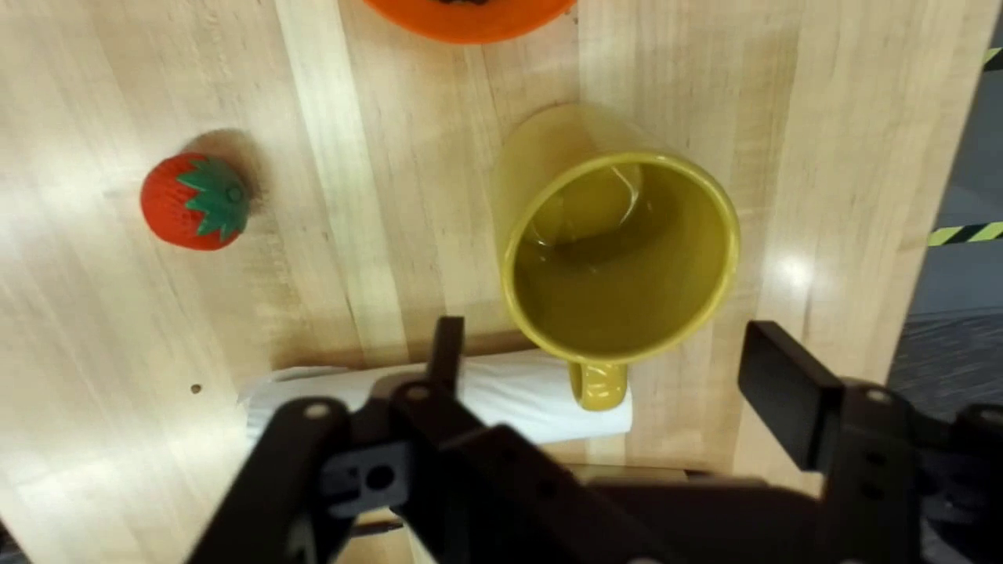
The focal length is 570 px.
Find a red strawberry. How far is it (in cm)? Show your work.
Pixel: (176, 204)
Endpoints: (186, 247), (205, 154)
Span in pixels = sqrt((205 - 186)^2 + (247 - 154)^2) = 95 px
Actual span ≈ 4.3 cm
Distance = focal length * actual span / span in pixels = 570 * 4.3 / 95 = 25.8 cm
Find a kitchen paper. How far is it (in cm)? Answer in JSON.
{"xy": [518, 399], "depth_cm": 32.2}
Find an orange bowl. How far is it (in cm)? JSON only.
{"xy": [471, 23], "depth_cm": 23.9}
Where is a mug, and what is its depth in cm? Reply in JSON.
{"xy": [626, 305], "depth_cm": 26.3}
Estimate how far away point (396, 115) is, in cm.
28.3
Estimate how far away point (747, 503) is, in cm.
9.0
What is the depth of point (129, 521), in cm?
39.5
